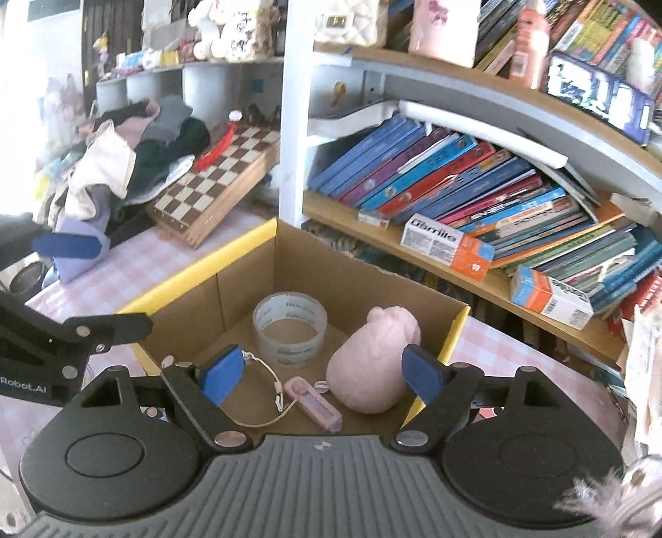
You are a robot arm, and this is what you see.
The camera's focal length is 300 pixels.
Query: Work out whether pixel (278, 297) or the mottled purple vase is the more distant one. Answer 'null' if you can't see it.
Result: null
